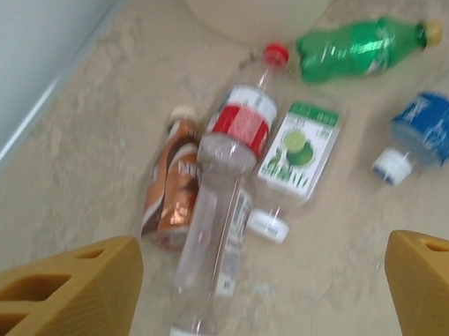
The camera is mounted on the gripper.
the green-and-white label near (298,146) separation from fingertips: 10 in.
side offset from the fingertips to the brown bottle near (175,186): Left: 3 in.
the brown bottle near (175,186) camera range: 13 in.
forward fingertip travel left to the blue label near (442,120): 8 in.
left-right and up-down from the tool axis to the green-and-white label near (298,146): Right: 2 in, then down: 4 in.
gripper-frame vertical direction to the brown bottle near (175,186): Down.
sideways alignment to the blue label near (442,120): Right: 6 in.
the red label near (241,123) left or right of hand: Left.
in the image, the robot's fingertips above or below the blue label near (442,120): Below.
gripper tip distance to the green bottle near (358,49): 13 in.
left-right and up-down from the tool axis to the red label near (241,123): Left: 1 in, then down: 3 in.
